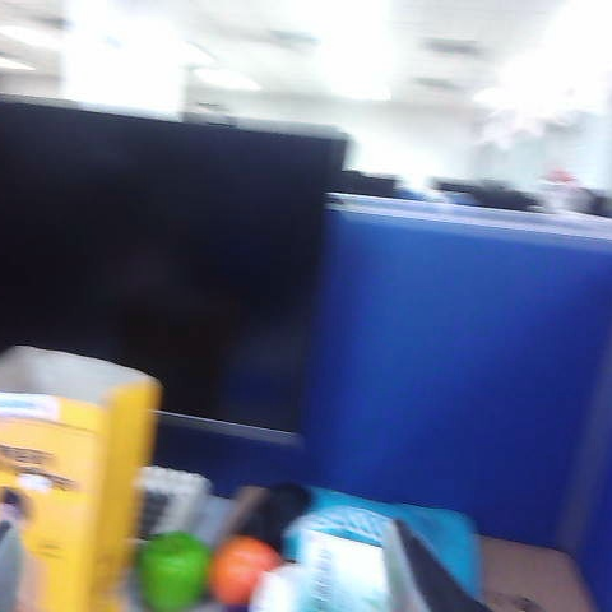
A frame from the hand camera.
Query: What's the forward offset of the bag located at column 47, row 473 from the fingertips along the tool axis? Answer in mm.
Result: About 271 millimeters, forward only.
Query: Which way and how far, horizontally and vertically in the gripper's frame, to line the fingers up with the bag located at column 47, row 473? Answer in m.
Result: The gripper should go 0.170 meters to the left and 0.289 meters down.
